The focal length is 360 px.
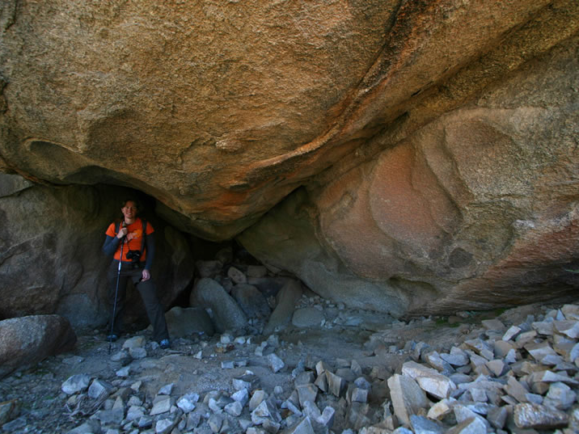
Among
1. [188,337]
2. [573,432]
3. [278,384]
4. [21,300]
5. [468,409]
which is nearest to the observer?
[573,432]

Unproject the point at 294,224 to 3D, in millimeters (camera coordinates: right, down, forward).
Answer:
(52, 72, 3541)

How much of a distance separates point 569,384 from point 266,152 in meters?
1.71

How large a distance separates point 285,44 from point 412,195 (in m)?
1.26

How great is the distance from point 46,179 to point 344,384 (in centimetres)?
239

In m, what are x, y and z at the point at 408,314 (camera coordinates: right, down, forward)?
(0.95, 0.78, 2.85)

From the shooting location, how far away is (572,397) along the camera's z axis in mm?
1241

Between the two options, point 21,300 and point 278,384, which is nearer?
point 278,384

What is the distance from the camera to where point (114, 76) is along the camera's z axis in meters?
1.56

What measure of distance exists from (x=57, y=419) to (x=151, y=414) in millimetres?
456

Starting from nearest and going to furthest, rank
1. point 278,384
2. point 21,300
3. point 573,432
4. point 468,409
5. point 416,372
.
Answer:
point 573,432
point 468,409
point 416,372
point 278,384
point 21,300

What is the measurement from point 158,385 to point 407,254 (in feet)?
5.75

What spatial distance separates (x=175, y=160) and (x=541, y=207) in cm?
198

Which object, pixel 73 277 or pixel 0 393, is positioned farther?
pixel 73 277

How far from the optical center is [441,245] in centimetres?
227

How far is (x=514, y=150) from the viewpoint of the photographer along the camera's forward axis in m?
1.76

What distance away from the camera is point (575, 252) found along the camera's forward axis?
6.07ft

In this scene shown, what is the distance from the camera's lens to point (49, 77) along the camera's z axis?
62.0 inches

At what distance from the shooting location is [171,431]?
1.69 metres

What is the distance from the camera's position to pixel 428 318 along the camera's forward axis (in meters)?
2.75

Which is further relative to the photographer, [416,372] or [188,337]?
[188,337]

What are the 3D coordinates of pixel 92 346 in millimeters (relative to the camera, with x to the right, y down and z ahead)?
(-1447, 951, 2644)

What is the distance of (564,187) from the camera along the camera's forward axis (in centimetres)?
170
